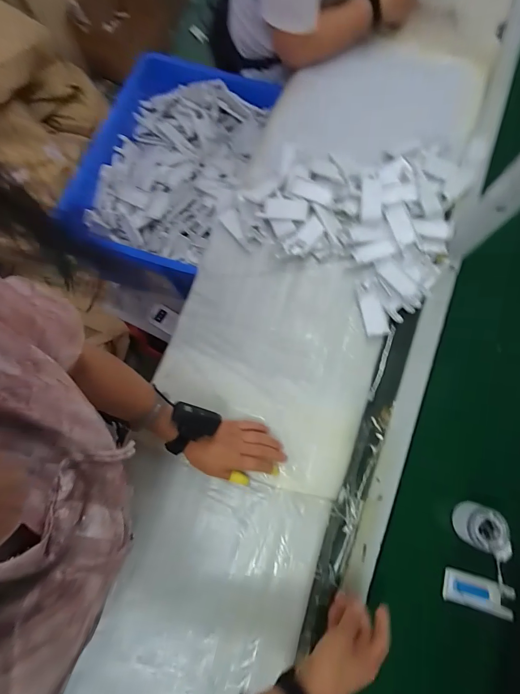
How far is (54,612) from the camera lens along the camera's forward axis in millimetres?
256

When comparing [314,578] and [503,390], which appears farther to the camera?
[503,390]

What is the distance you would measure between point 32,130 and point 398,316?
1.370m

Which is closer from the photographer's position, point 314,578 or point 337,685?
point 337,685

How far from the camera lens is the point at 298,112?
85.4 centimetres

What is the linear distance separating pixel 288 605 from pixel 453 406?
0.522 m

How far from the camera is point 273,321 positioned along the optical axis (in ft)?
2.119

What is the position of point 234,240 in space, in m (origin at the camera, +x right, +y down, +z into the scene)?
(-0.049, -0.203, 0.652)

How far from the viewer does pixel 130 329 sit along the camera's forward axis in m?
1.223

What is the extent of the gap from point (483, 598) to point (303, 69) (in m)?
1.101

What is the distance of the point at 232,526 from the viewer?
0.546 meters

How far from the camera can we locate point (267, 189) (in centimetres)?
65.3

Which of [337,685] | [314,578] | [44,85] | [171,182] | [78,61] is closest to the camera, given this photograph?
[337,685]

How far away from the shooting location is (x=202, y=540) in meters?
0.549

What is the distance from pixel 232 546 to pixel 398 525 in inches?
14.17

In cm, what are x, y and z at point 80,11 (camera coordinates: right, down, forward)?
(-85.7, -160.1, 163.9)

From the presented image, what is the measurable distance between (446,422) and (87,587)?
2.394 feet

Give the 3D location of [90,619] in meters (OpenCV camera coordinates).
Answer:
(-0.146, 0.234, 0.295)

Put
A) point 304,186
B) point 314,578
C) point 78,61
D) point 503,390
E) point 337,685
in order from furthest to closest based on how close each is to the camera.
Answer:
1. point 78,61
2. point 503,390
3. point 304,186
4. point 314,578
5. point 337,685

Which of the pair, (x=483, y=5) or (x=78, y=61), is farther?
(x=78, y=61)

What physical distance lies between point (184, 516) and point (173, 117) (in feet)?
3.017

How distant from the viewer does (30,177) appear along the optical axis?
118.2 cm

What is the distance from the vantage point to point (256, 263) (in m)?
0.658
